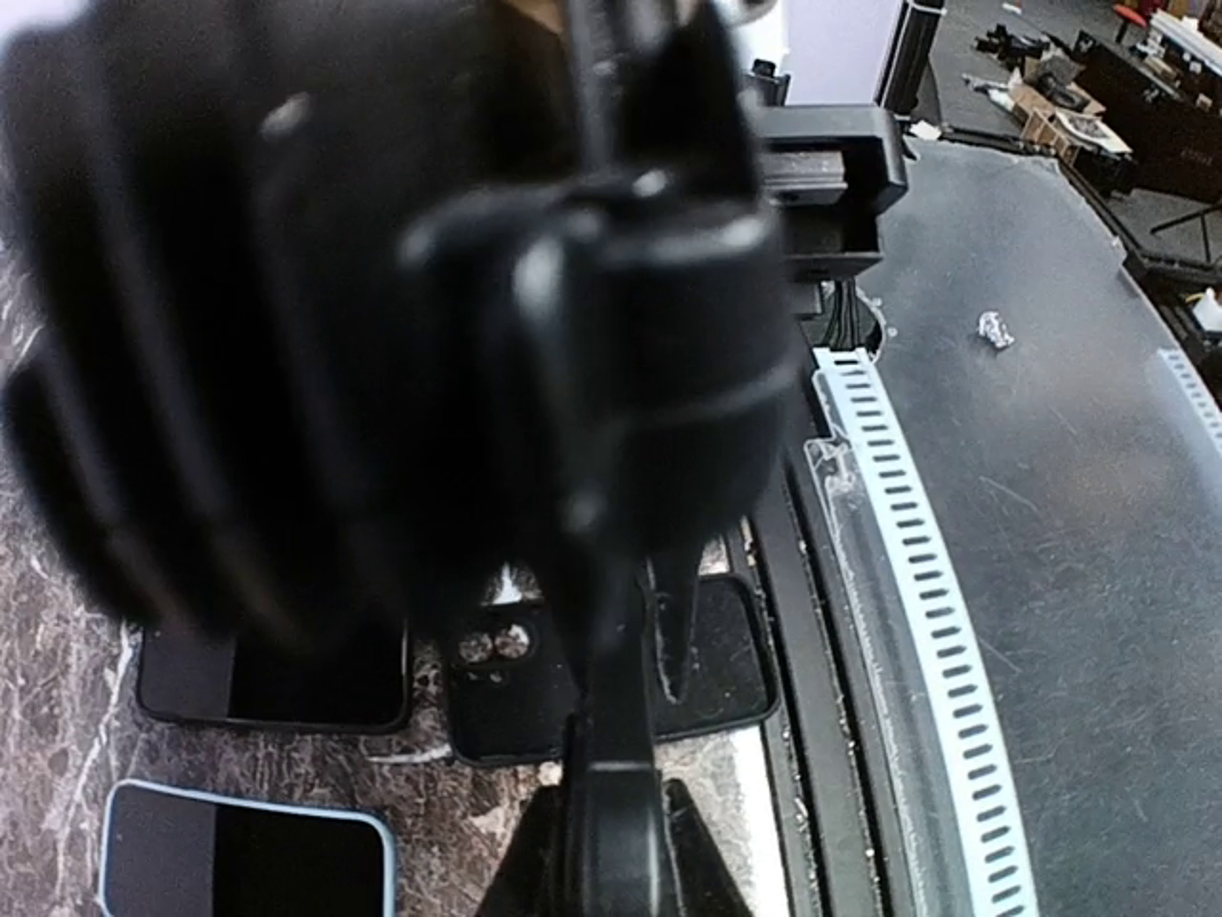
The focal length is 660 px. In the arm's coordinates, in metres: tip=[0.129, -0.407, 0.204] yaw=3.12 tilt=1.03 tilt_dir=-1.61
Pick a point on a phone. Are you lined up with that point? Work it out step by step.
Phone: pixel (184, 851)
Where the gripper would land, going straight down: (596, 845)
Error right in the picture ≈ -0.189 m
Error up in the picture ≈ -0.025 m
Picture right, in the arm's axes = (cos(yaw), sin(yaw)) = (cos(3.12), sin(3.12)) = (-1.000, 0.022)
Picture up, in the arm's axes = (-sin(yaw), cos(yaw)) = (-0.022, -1.000)
Move = error right * picture right + error up * picture up = -0.189 * (-1.000, 0.022) + (-0.025) * (-0.022, -1.000) = (0.190, 0.021) m
New position = tip + move = (0.129, -0.407) + (0.190, 0.021) = (0.319, -0.386) m
Distance to move = sqrt(0.190^2 + 0.021^2) = 0.191 m
Lined up (within 0.02 m)? 0.191 >= 0.02, so no
